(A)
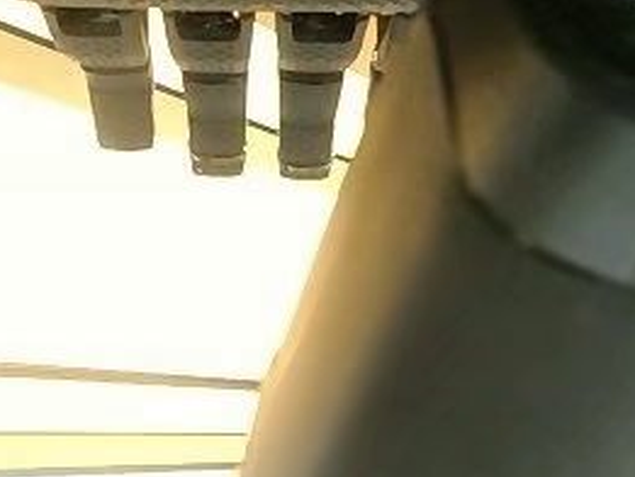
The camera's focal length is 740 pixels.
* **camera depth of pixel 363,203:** 6.4 cm
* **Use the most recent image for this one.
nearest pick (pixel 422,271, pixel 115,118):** pixel 422,271
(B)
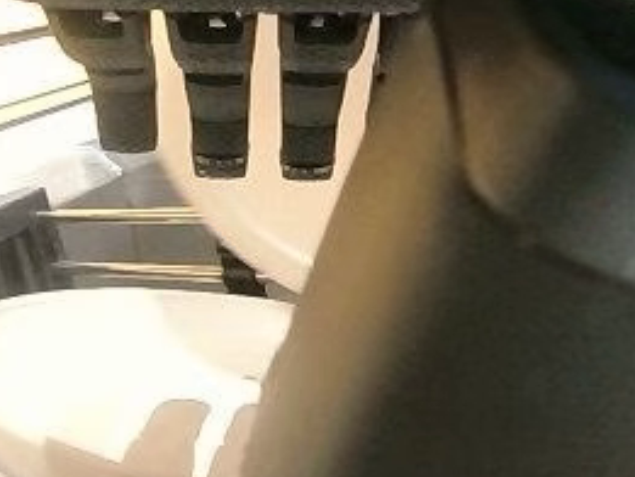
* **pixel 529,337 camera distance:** 5.4 cm
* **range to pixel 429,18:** 5.6 cm
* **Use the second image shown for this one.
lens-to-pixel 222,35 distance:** 13.7 cm
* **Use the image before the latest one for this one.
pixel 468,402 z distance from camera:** 6.2 cm
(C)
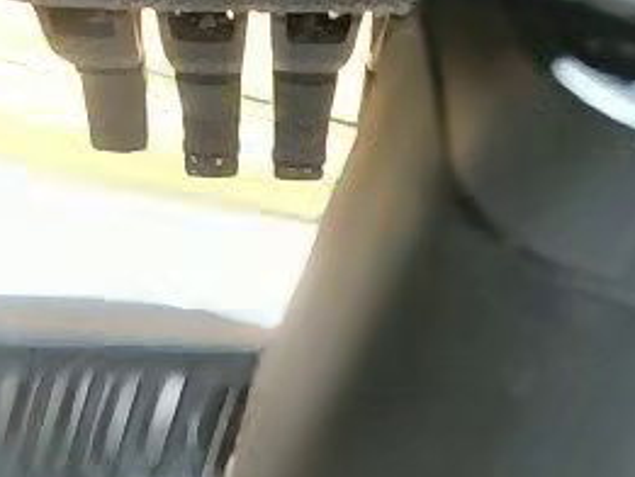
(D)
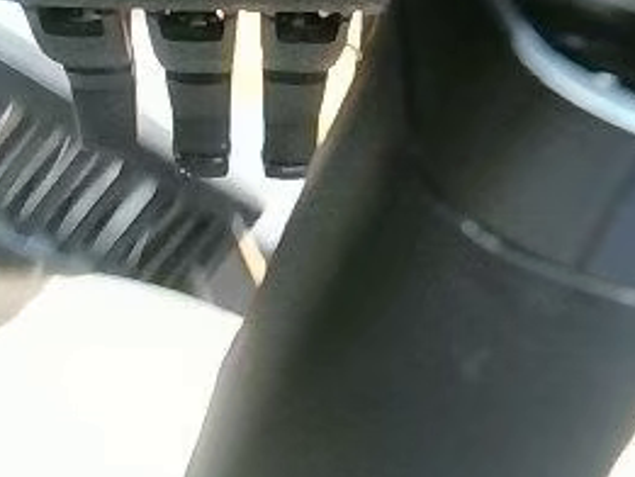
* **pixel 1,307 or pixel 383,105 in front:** pixel 383,105
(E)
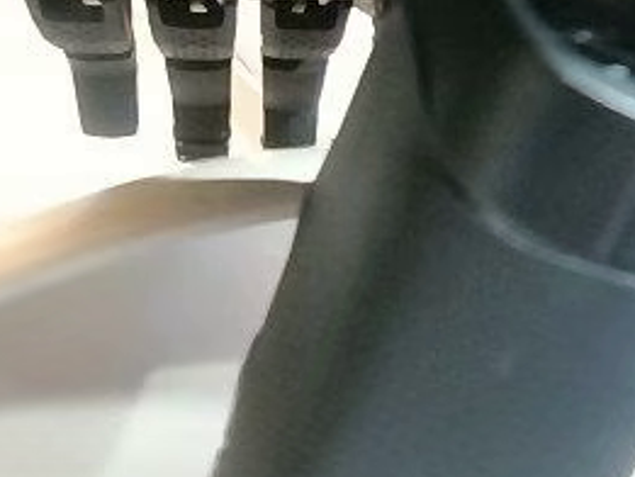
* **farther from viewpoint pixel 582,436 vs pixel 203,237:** pixel 203,237
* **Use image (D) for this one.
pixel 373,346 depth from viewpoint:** 5.6 cm
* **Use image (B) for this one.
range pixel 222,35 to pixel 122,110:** 2.5 cm
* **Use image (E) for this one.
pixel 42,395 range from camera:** 12.7 cm
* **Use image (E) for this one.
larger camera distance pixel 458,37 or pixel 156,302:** pixel 156,302
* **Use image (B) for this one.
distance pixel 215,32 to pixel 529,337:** 10.1 cm
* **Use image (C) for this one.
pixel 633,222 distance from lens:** 4.9 cm
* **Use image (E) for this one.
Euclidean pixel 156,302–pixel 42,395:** 2.8 cm
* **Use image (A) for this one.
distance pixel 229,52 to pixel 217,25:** 1.0 cm
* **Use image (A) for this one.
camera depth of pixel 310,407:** 6.9 cm
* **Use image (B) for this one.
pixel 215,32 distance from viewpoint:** 13.7 cm
